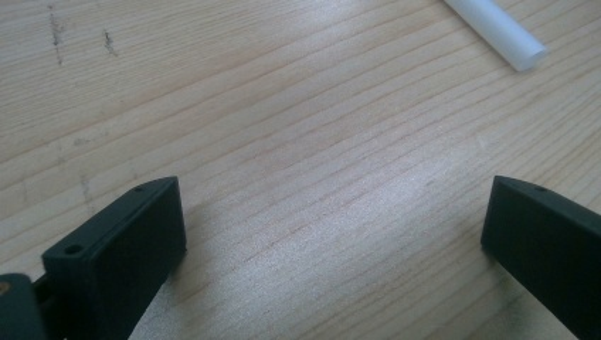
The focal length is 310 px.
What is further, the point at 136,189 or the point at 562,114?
the point at 562,114

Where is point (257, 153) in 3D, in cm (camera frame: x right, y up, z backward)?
(-1.5, 0.6, -11.2)

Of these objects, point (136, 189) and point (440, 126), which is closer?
point (136, 189)

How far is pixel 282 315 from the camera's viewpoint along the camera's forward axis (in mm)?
89

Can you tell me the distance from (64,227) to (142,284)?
5.4cm

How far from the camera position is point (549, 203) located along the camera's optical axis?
0.068 m

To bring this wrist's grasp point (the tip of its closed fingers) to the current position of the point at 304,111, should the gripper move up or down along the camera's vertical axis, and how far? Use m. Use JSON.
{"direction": "up", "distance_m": 0.029}

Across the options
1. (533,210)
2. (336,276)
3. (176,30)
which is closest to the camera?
(533,210)

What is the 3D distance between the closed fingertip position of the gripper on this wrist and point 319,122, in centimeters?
2.5

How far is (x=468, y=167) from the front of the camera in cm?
11.0

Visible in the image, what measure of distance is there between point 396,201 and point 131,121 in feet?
0.337

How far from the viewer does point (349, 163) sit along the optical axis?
0.363 ft

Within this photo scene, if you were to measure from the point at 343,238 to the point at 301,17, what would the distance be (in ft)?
0.339

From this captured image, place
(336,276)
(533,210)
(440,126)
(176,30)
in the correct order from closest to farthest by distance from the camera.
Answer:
(533,210)
(336,276)
(440,126)
(176,30)

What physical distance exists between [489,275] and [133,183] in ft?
0.396

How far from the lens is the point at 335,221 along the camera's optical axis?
4.00 inches

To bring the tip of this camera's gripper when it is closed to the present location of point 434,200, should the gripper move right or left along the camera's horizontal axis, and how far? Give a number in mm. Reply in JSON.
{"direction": "right", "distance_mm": 36}

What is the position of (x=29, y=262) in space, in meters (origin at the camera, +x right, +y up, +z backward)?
(-0.084, -0.029, -0.095)

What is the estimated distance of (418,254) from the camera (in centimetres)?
9.7

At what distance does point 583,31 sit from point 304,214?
0.154m

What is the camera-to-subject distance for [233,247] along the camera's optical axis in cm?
9.8

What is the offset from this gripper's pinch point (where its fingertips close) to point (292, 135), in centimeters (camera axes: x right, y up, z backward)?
(-1.3, 1.9, -0.3)

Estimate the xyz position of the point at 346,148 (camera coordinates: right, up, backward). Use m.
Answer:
(0.017, 0.008, -0.113)

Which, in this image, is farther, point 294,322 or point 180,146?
point 180,146

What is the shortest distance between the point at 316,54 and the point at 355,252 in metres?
0.085

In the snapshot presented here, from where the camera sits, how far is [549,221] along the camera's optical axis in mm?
66

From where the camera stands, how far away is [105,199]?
104 millimetres
